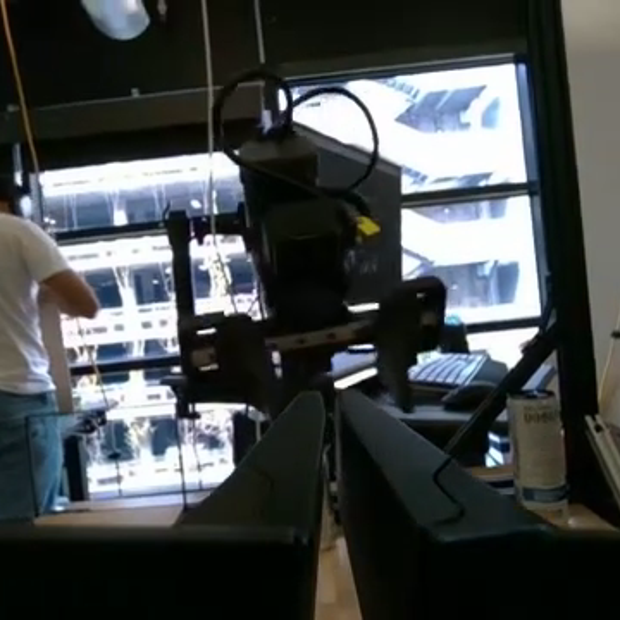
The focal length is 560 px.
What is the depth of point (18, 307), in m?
1.534
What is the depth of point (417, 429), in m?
0.969
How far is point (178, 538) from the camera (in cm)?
3.5
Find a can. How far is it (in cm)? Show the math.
Location: (531, 405)
Edge pixels: (512, 456), (563, 451)
Size in pixels = √((563 - 512)² + (456 - 451)²) = 51 px
Real size ≈ 5.7 cm
Depth = focal length · real size / size in pixels = 560 · 5.7 / 51 = 62.6 cm
